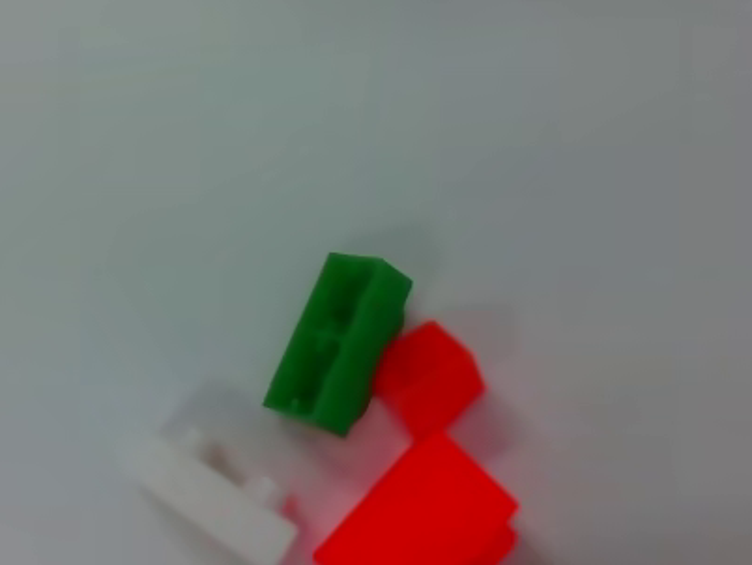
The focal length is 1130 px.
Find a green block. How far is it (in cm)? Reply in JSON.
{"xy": [335, 339], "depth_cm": 20.4}
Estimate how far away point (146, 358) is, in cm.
21.6
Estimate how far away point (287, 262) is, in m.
0.220
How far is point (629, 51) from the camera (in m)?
0.227
